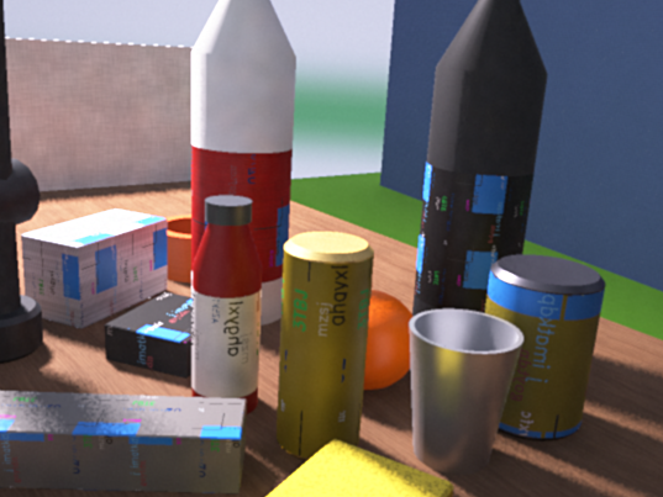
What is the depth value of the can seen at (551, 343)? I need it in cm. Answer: 44.7 cm
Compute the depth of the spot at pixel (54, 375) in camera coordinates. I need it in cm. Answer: 51.9 cm
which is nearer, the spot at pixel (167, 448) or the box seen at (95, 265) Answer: The spot at pixel (167, 448)
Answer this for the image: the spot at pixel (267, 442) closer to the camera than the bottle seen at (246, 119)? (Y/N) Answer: Y
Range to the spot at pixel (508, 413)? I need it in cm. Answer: 46.9 cm
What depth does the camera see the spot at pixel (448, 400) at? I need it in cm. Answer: 41.0 cm
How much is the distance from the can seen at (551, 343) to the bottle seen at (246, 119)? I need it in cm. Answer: 29.5 cm
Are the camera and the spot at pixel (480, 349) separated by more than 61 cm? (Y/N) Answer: N
